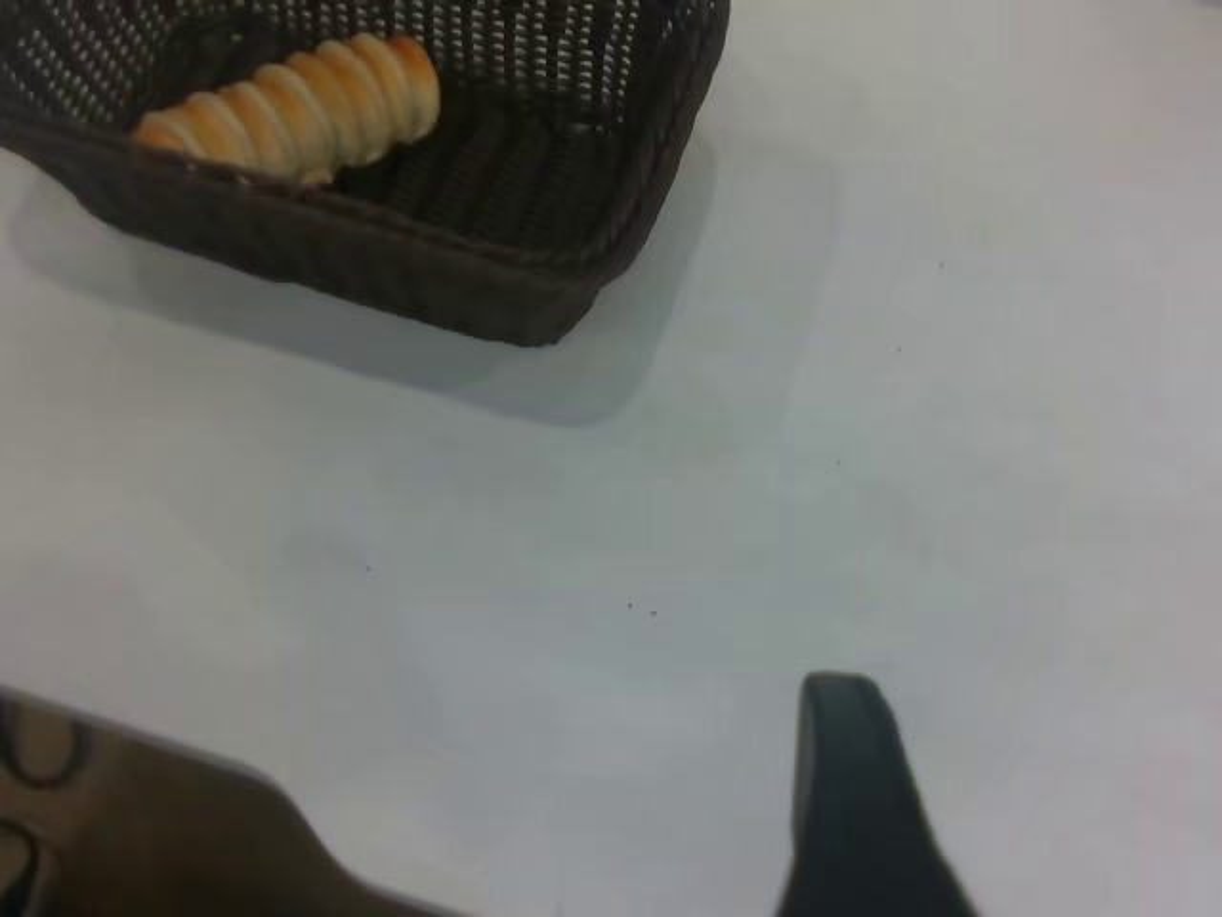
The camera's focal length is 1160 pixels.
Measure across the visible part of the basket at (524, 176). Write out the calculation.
True size ≈ 25.3 cm
Opposite edges: (48, 172), (674, 172)
Apparent size = 674 - 48 = 626 px
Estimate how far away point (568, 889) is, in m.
0.409
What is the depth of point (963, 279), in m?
0.555
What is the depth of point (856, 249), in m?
0.562
